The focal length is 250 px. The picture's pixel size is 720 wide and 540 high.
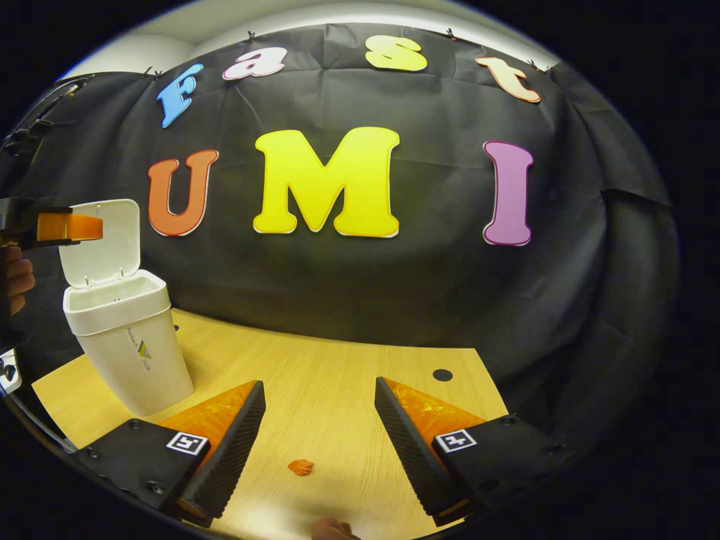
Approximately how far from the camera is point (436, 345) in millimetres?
591

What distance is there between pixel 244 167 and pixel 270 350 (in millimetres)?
537

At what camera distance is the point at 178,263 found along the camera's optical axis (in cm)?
56.3

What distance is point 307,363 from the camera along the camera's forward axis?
0.501 meters

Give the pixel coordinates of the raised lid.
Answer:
[104,244]

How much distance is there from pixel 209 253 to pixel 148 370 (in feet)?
1.328

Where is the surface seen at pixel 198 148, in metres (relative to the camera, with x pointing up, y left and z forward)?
(0.417, 0.452, 0.498)

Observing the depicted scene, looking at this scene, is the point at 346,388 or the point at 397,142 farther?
the point at 397,142

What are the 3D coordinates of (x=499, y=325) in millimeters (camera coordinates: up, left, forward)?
(-162, -383, 549)

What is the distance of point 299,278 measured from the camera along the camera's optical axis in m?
0.561

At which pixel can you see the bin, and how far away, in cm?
(128, 345), 20.8 cm

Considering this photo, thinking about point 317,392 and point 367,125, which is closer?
point 317,392

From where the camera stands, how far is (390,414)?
11.0 cm

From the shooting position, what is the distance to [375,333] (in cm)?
59.3

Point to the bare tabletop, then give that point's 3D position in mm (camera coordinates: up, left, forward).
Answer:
(319, 375), at (-259, 79, 467)

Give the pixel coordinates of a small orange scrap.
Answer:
[301,466]

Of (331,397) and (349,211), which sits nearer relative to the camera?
(331,397)

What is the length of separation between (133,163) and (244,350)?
877mm

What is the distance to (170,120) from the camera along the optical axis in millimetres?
464

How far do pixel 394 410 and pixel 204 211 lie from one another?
0.668 metres

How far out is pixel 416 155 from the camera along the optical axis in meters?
0.488
